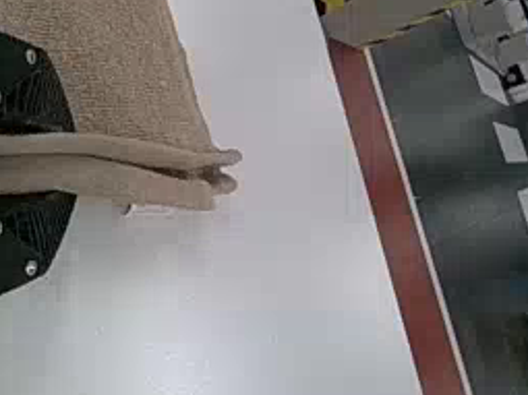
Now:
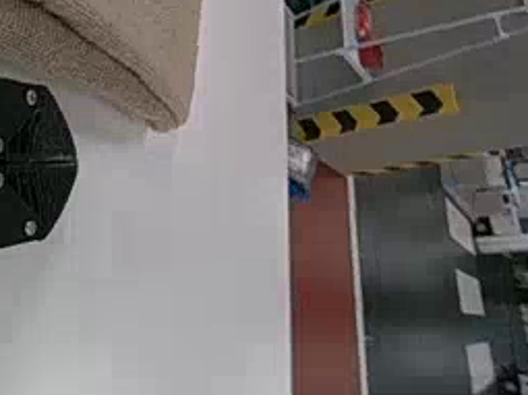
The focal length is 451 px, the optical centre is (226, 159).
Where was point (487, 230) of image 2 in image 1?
[518, 79]
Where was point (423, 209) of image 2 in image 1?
[448, 70]
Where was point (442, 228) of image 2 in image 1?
[471, 86]
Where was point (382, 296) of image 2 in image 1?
[423, 159]
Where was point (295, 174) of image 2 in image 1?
hidden
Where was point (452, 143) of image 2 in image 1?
out of view
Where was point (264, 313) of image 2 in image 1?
[310, 63]
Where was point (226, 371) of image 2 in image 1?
[291, 99]
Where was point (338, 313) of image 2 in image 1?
[384, 181]
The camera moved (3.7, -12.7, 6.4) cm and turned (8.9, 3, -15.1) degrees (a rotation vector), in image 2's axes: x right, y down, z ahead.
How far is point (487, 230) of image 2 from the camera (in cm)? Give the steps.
Same point in image 1: (518, 79)
Lens distortion: small
With the camera's turn undone = (518, 79) rotated by (-8.9, -3, 15.1) degrees = (486, 223)
Disparity in y = 223 - 230 = -7 px, too small to triangulate
Depth ≈ 788.0 cm
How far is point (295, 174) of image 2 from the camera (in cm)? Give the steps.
Same point in image 1: hidden, so can't triangulate
Depth ≈ 207.3 cm
